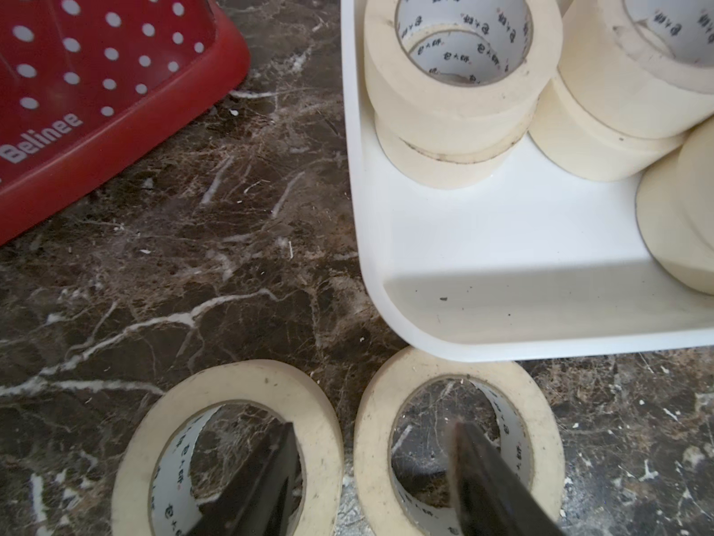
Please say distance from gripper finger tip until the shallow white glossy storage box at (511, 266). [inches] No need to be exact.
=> Looks like 7 inches.
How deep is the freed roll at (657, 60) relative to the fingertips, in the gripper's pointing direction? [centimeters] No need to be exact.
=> 14 centimeters more.
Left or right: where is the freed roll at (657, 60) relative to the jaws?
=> Hmm, right.
